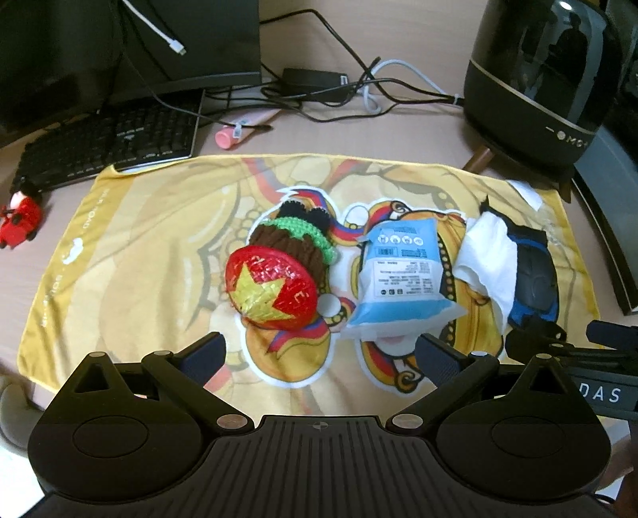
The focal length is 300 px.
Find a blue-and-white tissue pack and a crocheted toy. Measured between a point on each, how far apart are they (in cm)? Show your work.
Blue-and-white tissue pack: at (403, 275), depth ≈ 22.0 cm
Crocheted toy: at (287, 267), depth ≈ 20.0 cm
Offset across the image ≈ 8.5 cm
Depth offset = 22.0 − 20.0 = 2.0 cm
Total distance = √(offset across the image² + depth offset²) = √(8.5² + 2.0²) = 8.7 cm
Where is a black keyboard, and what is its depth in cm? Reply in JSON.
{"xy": [108, 148], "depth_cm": 33.8}
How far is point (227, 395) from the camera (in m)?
0.208
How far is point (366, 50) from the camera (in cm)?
39.9
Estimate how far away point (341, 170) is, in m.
0.345
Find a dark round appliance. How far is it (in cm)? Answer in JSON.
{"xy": [538, 80], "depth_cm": 20.6}
